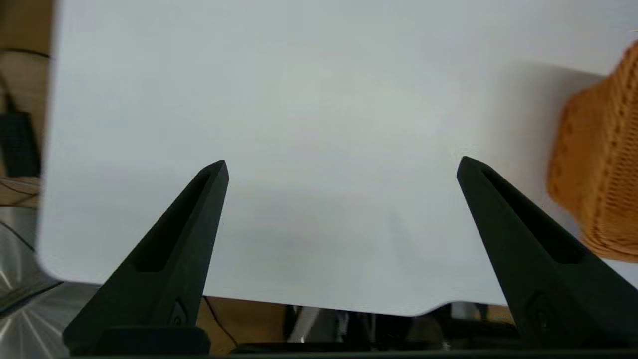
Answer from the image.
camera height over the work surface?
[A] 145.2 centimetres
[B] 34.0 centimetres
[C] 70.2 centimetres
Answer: B
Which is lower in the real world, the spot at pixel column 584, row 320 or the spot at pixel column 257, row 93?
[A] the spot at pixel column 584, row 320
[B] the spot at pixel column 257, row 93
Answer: B
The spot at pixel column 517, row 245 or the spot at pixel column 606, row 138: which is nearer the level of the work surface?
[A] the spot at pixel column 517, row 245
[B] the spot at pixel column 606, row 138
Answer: B
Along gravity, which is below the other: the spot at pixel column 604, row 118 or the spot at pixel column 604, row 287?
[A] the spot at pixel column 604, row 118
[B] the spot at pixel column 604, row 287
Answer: A
